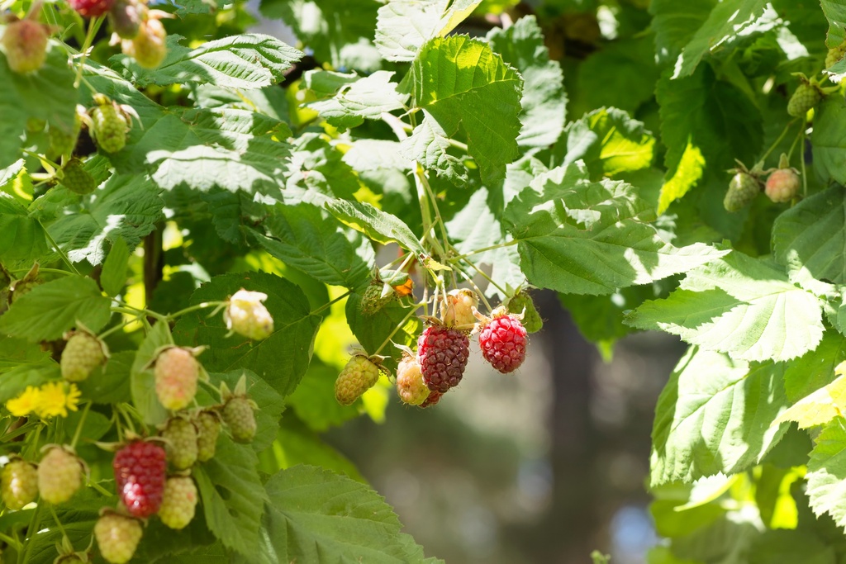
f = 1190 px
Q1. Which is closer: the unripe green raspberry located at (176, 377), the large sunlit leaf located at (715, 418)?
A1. The unripe green raspberry is nearer.

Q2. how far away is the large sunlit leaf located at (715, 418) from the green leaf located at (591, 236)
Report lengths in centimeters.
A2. They're about 11.4cm apart.

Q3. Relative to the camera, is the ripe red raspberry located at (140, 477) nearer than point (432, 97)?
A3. Yep

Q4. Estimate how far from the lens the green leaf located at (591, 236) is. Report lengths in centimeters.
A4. I'd say 55.1cm.

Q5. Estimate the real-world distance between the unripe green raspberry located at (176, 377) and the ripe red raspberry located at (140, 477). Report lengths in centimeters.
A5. roughly 3.7cm

